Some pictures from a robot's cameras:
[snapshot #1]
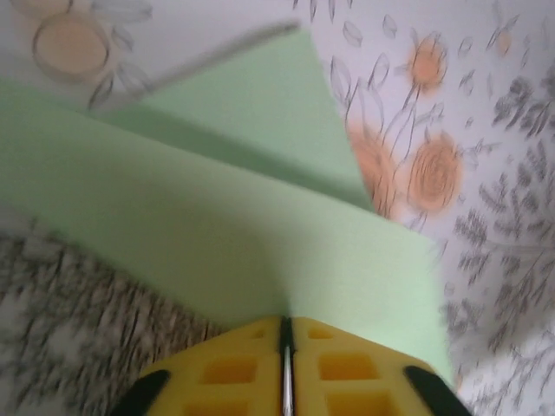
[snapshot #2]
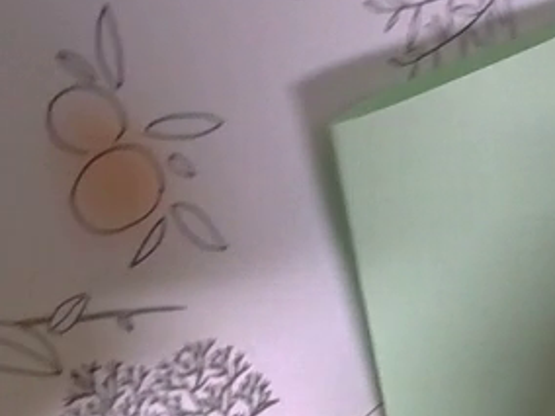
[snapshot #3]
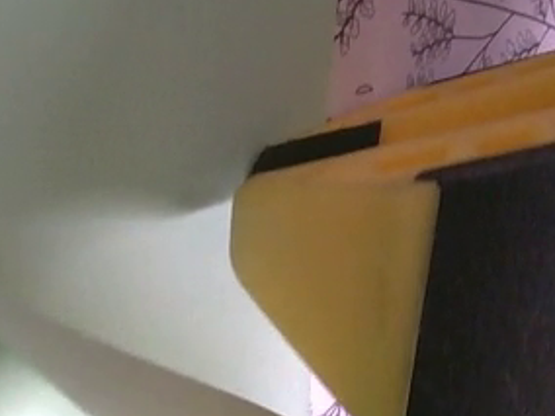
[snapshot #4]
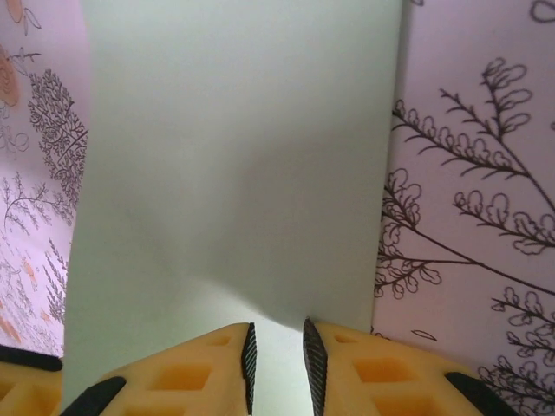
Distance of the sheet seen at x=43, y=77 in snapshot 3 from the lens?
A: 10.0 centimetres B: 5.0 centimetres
A: 10.0 centimetres
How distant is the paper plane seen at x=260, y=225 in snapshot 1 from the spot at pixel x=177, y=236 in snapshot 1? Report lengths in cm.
2.1 centimetres
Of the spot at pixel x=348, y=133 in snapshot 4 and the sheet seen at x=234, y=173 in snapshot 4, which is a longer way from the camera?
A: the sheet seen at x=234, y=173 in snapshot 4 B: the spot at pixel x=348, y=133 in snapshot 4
A: the sheet seen at x=234, y=173 in snapshot 4
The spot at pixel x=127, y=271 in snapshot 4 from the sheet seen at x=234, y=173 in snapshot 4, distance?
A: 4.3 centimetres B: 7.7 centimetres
B: 7.7 centimetres
